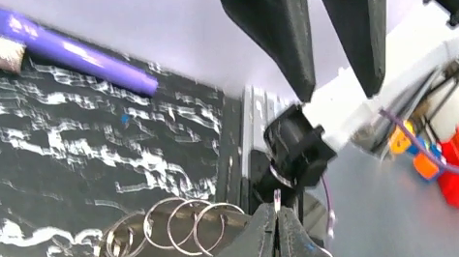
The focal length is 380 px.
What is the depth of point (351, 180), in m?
0.713
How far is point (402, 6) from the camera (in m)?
0.660
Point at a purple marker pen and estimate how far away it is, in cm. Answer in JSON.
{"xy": [44, 43], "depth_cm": 53.6}
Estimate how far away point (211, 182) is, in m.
0.540
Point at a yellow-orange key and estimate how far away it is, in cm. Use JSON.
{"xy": [401, 146], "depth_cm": 85.5}
